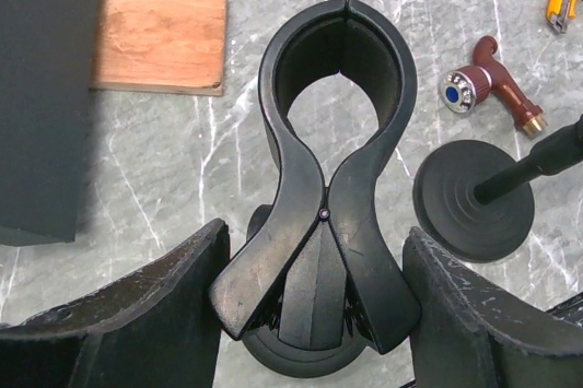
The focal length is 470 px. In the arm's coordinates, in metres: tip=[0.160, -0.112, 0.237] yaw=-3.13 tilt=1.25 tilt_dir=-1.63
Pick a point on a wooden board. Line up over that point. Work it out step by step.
Wooden board: pixel (163, 19)
Where the gripper would land: (321, 233)
Error right in the picture ≈ -0.104 m
Error up in the picture ≈ 0.231 m
Picture right, in the arm's axes = (cos(yaw), sin(yaw)) = (cos(-3.13), sin(-3.13)) = (-1.000, -0.012)
Picture up, in the arm's axes = (-sin(yaw), cos(yaw)) = (0.012, -1.000)
Move = error right × picture right + error up × picture up = -0.104 × (-1.000, -0.012) + 0.231 × (0.012, -1.000) = (0.107, -0.230) m
Target = tip + move = (0.160, -0.112) + (0.107, -0.230) = (0.267, -0.342) m
Distance to move = √(0.107² + (-0.230)²) = 0.254 m
Lined up already (within 0.02 m)? 0.254 ≥ 0.02, so no
